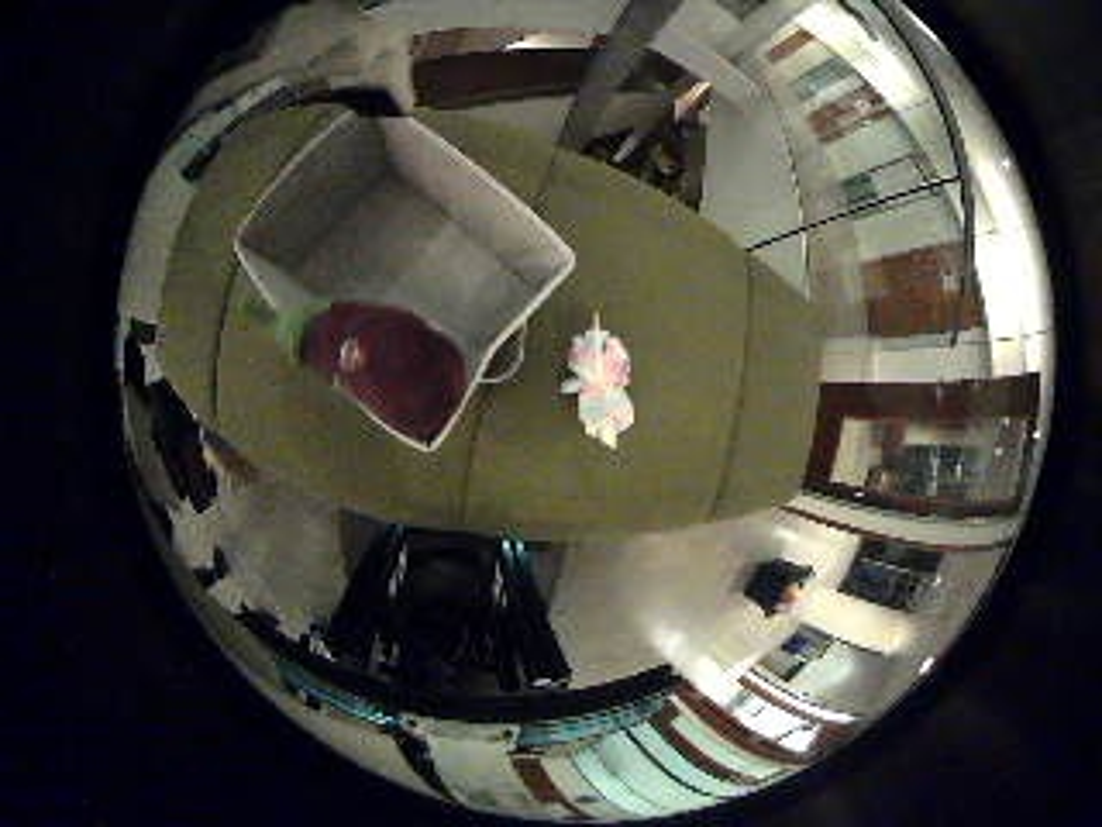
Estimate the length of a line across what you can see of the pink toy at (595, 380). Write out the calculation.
True span ≈ 15.4 cm
Edges: (592, 326), (600, 442)
Span in the image = √((600 − 592)² + (442 − 326)²) = 116 px
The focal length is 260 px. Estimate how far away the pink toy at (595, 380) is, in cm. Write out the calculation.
Depth = focal length × true span ÷ span in the image = 260 × 15.4 ÷ 116 = 34.5 cm
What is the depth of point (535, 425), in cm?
38.9
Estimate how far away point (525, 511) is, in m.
0.376
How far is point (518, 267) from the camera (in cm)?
34.6
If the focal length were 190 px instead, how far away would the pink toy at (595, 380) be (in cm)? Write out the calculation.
Depth = focal length × true span ÷ span in the image = 190 × 15.4 ÷ 116 = 25.2 cm
